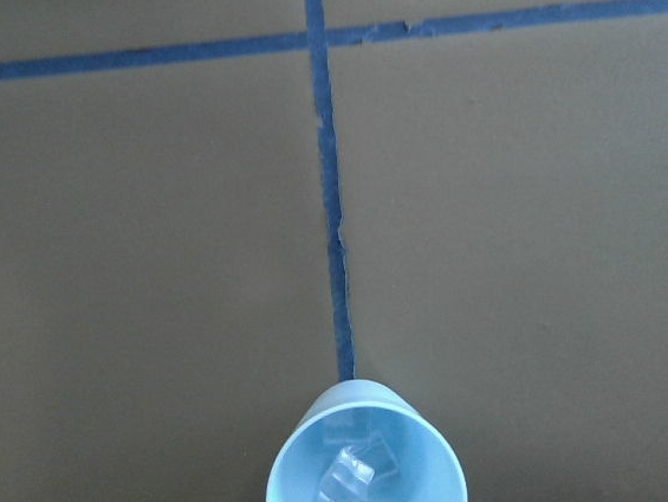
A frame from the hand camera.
Query: How much more distant from the viewpoint is pixel x=629, y=31 than pixel x=381, y=403?
A. 7.4 cm
B. 15.1 cm
C. 3.6 cm
D. 1.8 cm
Result: A. 7.4 cm
